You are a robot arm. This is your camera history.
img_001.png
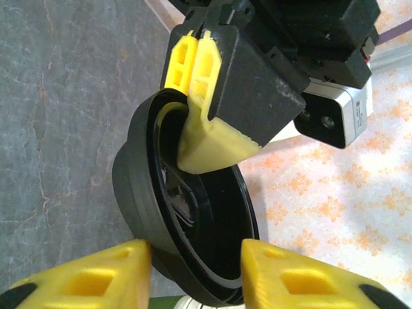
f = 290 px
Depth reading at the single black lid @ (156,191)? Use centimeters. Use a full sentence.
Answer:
The single black lid @ (156,191) has a depth from the camera of 9.0cm.
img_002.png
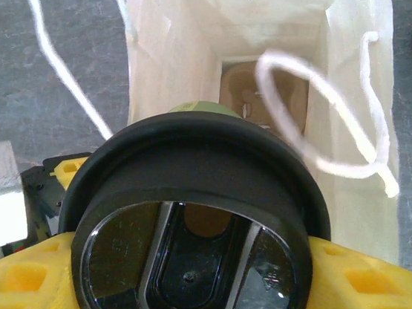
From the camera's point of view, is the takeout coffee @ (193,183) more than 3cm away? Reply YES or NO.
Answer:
YES.
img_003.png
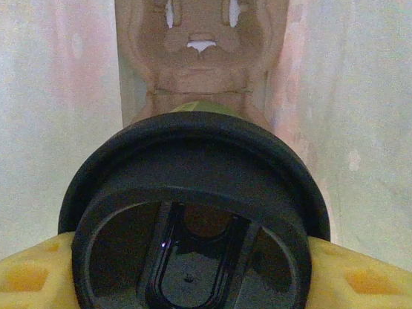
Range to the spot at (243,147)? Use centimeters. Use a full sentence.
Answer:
From where the picture was taken, the spot at (243,147) is about 8.4cm away.
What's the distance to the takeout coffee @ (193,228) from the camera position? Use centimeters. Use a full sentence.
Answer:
Measured from the camera, the takeout coffee @ (193,228) is 8.3cm away.
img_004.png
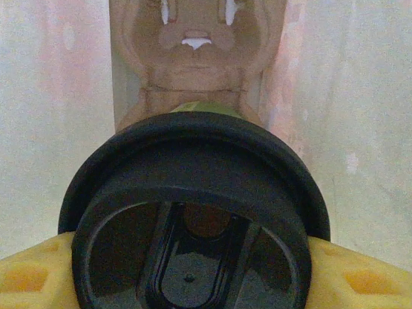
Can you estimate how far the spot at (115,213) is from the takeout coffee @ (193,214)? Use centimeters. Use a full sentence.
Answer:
As the crow flies, the takeout coffee @ (193,214) to the spot at (115,213) is 2.1cm.
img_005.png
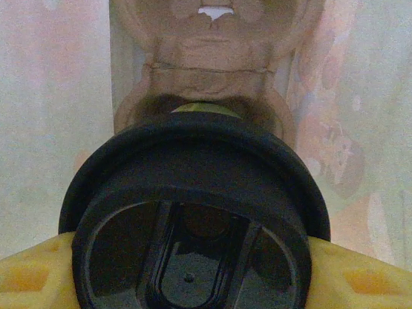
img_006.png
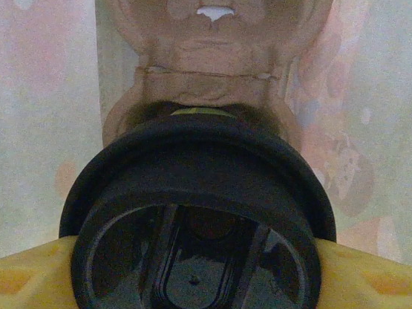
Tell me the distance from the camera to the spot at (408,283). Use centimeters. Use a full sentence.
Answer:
From where the picture was taken, the spot at (408,283) is about 6.9cm away.
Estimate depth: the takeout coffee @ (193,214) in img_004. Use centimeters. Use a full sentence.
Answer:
The camera's distance to the takeout coffee @ (193,214) in img_004 comes out to 7.9cm.
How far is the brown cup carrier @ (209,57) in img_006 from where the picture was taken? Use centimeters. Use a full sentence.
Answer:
The brown cup carrier @ (209,57) in img_006 has a depth from the camera of 12.4cm.
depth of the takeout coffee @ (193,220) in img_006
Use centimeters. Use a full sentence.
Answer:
As far as I can tell, the takeout coffee @ (193,220) in img_006 is 8.6cm from the camera.
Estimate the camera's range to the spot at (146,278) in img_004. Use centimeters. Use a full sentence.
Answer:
In camera coordinates, the spot at (146,278) in img_004 has a depth of 8.3cm.
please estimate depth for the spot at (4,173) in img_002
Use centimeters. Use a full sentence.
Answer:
The spot at (4,173) in img_002 is at a depth of 13.9cm.
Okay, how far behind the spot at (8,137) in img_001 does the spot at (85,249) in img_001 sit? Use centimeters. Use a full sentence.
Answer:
Behind the spot at (8,137) in img_001, at a greater camera distance, sits the spot at (85,249) in img_001, by 5.6cm.
